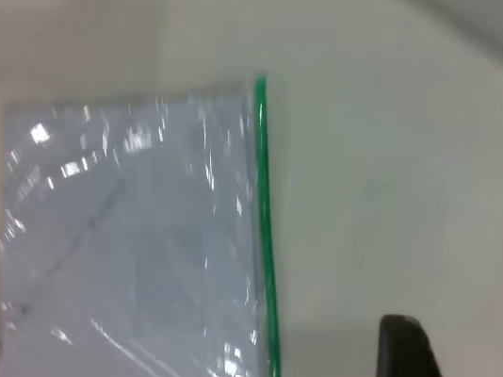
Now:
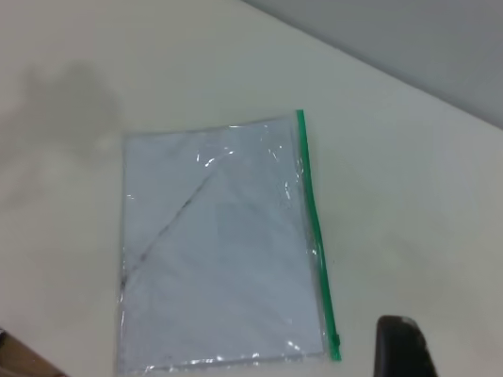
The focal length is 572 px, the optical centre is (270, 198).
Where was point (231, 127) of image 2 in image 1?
[159, 103]
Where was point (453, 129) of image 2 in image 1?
[480, 111]
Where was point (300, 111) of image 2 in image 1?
[262, 81]
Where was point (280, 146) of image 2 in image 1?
[228, 136]
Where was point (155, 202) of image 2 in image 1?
[45, 223]
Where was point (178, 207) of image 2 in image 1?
[76, 232]
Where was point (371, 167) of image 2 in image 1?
[355, 172]
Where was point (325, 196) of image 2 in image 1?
[285, 218]
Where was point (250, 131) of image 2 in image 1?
[186, 110]
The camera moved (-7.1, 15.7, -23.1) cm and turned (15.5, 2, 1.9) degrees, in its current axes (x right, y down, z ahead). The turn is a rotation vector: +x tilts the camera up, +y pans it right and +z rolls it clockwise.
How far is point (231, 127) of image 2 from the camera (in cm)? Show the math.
In image 1: (159, 103)
Lens distortion: small
With the camera's turn undone = (159, 103) rotated by (-15.5, -2, -1.9) degrees = (138, 263)
Disparity in y = 263 − 127 = 136 px
Pixels from centre = 263 − 198 = 65 px
Depth = (focal length × move down − pixels from centre × move ahead) / disparity = (572 × 15.7 − 65 × (-23.1)) / 136 = (8980.4 − (-1501.5)) / 136 = 10481.9 / 136 = 77.1 cm
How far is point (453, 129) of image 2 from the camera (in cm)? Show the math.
In image 1: (480, 111)
Lens distortion: small
With the camera's turn undone = (480, 111) rotated by (-15.5, -2, -1.9) degrees = (456, 260)
Disparity in y = 260 − 129 = 131 px
Pixels from centre = 260 − 198 = 62 px
Depth = (focal length × move down − pixels from centre × move ahead) / disparity = (572 × 15.7 − 62 × (-23.1)) / 131 = (8980.4 − (-1432.2)) / 131 = 10412.6 / 131 = 79.5 cm
